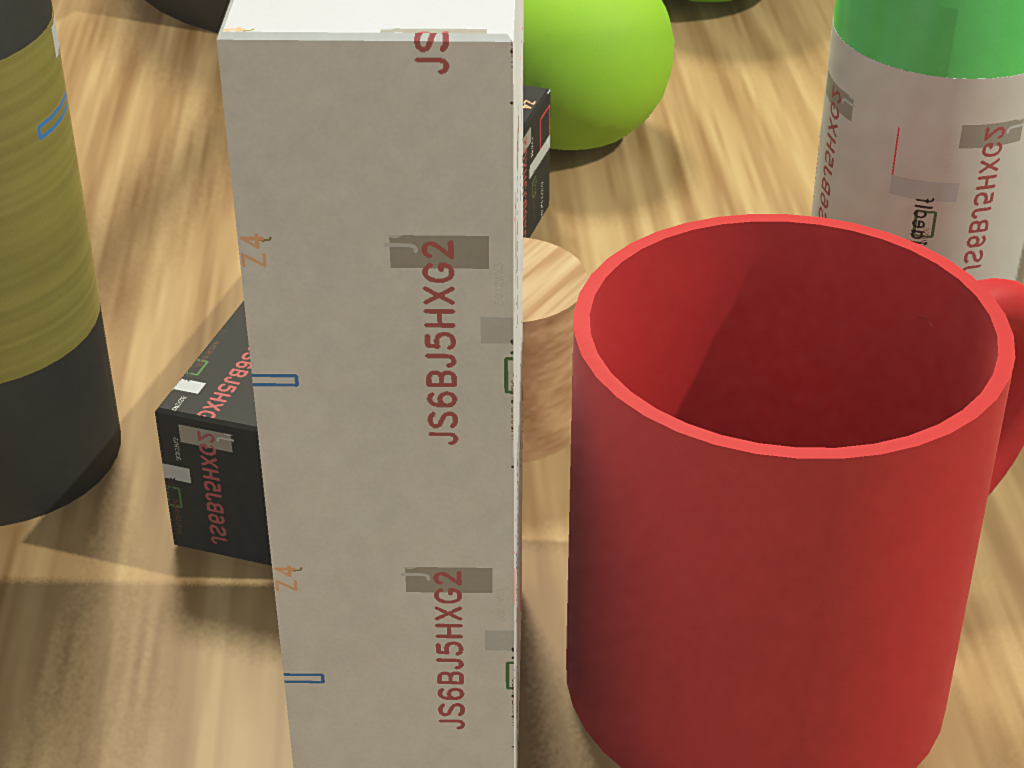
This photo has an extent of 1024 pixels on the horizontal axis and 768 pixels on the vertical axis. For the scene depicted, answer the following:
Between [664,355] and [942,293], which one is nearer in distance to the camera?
[942,293]

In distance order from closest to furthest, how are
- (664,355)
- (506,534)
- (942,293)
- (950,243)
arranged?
(506,534) → (942,293) → (664,355) → (950,243)

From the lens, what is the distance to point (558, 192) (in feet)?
1.819

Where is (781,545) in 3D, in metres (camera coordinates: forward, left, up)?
(0.313, -0.047, -0.028)

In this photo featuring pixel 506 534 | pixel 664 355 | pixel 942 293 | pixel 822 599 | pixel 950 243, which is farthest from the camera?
pixel 950 243

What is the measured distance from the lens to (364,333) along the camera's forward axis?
26.3 centimetres

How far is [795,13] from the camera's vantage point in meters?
0.661

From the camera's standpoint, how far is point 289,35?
0.775ft

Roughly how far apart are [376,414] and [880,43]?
18.4 centimetres

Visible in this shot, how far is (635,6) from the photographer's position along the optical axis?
543 mm

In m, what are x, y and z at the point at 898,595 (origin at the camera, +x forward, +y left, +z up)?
(0.325, -0.070, -0.038)

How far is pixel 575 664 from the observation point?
370mm

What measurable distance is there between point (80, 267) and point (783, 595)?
0.606ft

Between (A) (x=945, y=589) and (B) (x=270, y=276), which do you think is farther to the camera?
(A) (x=945, y=589)

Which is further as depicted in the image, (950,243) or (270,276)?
(950,243)

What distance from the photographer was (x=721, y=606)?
32.4 centimetres

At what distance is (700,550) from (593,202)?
24.6 cm

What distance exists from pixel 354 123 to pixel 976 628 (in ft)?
0.711

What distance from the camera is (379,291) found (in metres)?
0.259

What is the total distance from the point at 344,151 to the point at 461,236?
21mm

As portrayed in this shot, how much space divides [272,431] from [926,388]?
15.2 centimetres

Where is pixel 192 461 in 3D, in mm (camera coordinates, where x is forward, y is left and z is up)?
(402, 71, -17)

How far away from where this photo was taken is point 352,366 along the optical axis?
0.267 m
